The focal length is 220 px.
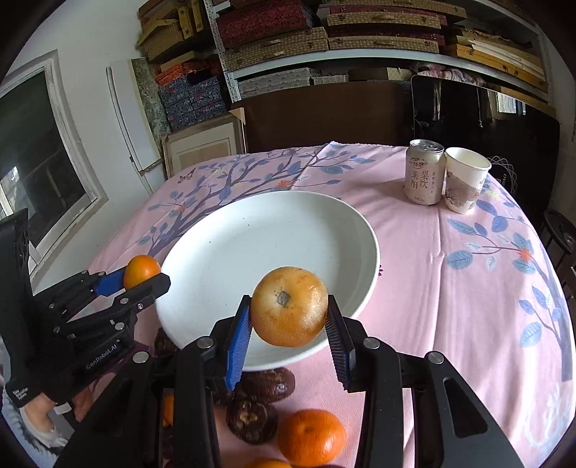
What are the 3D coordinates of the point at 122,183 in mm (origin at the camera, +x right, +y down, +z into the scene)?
(-1053, -391, 1067)

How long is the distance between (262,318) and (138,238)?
0.426 meters

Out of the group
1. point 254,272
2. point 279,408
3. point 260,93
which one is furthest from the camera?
point 260,93

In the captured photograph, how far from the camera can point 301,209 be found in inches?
12.41

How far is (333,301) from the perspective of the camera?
0.352ft

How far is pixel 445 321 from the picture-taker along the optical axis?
0.164 metres

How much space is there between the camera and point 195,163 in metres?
1.236

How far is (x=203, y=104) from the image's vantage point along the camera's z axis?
112.5 centimetres

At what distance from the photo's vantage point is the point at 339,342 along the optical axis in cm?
8.0

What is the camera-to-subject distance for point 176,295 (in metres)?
0.234

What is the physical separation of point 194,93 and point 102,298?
4.487ft

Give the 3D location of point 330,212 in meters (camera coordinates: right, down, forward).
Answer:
(0.054, -0.044, 0.288)

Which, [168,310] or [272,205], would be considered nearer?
[168,310]

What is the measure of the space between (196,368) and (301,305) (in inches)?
2.20

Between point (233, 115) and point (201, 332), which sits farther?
point (233, 115)

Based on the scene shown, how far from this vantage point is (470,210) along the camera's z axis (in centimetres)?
25.2

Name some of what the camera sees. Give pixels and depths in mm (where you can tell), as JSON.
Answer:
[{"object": "loose mandarin", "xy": [311, 437]}, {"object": "pink tablecloth", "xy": [450, 288], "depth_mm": 186}]

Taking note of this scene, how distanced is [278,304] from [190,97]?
5.095 ft
